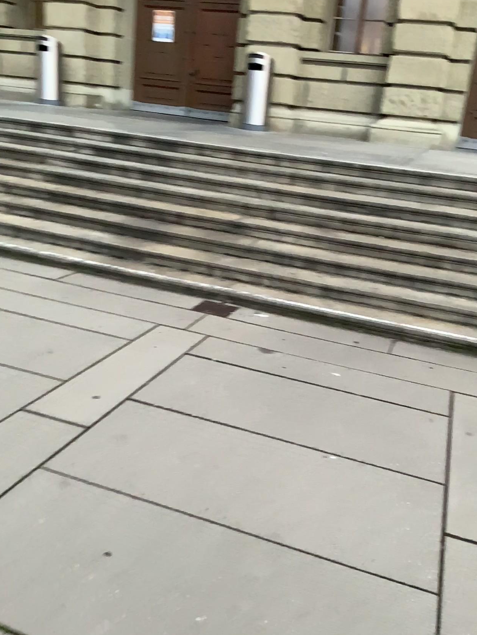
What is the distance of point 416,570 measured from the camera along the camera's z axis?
7.39 feet

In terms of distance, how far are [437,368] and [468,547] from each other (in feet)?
6.47

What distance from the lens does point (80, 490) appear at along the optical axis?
2524 mm

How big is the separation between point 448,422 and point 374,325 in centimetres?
148

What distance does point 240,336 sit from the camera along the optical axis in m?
4.42

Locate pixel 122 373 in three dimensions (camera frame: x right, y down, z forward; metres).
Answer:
(-0.69, 0.34, 3.63)

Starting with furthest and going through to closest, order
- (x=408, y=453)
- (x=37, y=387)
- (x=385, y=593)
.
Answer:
(x=37, y=387)
(x=408, y=453)
(x=385, y=593)

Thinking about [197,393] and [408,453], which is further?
[197,393]

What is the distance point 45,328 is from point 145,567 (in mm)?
2398

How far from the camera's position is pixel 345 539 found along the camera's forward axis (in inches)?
94.2

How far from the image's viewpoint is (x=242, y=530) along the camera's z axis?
7.83 ft

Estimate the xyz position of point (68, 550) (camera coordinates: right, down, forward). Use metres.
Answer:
(-0.60, 0.83, 2.19)

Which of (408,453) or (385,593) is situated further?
(408,453)

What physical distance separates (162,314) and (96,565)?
2710 millimetres

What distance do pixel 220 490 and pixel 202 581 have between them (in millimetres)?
542

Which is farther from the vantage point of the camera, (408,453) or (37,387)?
(37,387)

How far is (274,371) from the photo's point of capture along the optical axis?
390 cm

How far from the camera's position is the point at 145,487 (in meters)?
2.59

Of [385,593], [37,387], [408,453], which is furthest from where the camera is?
[37,387]

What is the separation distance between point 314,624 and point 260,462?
0.96 metres

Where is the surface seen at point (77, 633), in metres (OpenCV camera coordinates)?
(-0.49, 0.96, 1.86)

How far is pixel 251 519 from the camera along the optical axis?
246cm

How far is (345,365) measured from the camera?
411 cm
